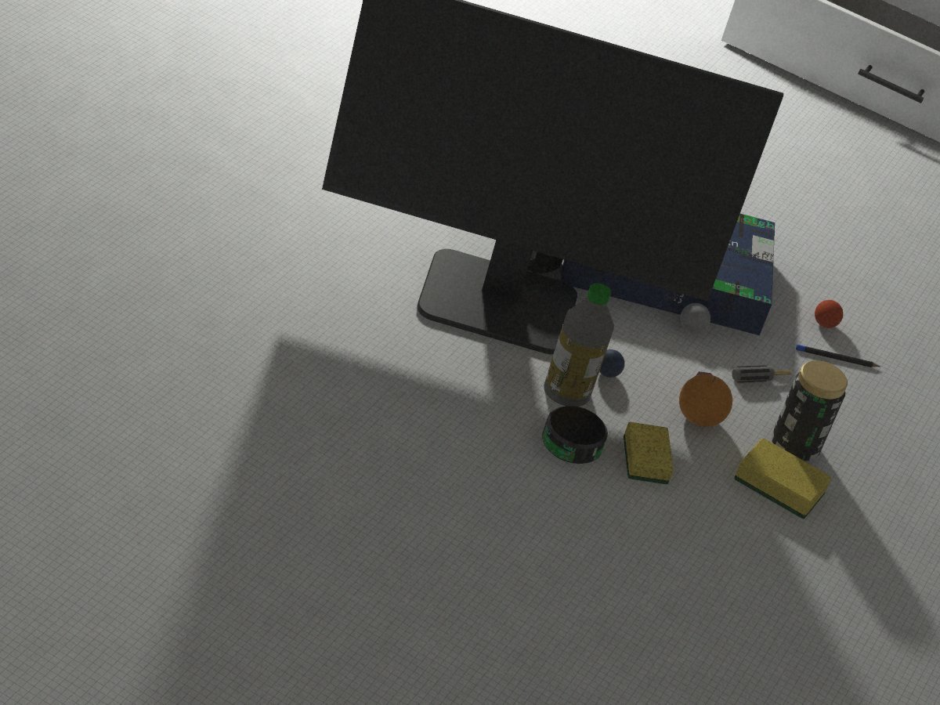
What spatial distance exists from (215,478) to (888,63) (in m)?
1.580

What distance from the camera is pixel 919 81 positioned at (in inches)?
146.15

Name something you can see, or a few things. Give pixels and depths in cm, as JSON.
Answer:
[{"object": "pencil", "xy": [836, 356], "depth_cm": 321.2}, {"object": "monitor", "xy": [542, 157], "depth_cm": 297.3}]

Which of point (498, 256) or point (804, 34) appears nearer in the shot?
point (498, 256)

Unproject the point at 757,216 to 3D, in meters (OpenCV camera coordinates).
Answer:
(0.460, -0.218, 3.464)

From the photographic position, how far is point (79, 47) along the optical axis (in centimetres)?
340.9

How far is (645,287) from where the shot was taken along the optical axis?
3.194m

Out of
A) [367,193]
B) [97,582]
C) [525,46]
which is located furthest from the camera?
[367,193]

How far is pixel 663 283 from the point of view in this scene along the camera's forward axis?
3.063 meters

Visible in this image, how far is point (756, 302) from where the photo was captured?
318.4 centimetres

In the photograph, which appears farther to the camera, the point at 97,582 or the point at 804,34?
the point at 804,34

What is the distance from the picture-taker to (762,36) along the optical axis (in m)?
3.813

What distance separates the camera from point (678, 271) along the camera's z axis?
3.046 m

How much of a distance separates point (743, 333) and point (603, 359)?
0.927 ft

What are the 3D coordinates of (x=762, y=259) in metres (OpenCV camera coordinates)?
(0.442, -0.140, 3.266)

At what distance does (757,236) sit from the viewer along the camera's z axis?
3311 mm

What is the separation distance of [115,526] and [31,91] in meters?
0.926

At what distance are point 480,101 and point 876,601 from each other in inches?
33.52
